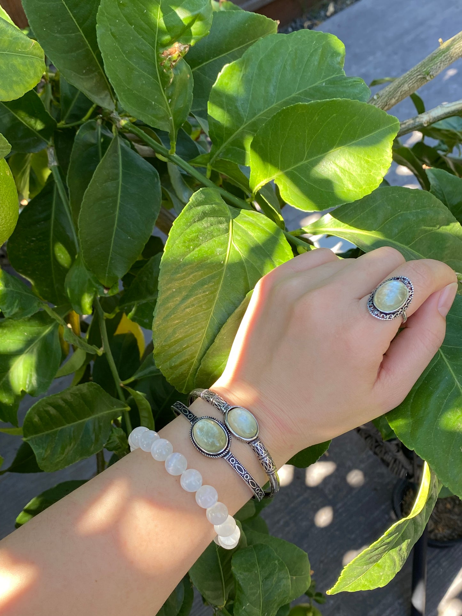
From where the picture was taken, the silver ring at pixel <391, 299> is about 13 inches away.
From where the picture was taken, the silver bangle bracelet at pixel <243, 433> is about 14 inches away.
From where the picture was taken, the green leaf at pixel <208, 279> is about 14 inches away.
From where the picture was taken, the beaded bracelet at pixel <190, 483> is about 13 inches away.
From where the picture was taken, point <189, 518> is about 13 inches away.
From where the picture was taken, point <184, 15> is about 14 inches away.
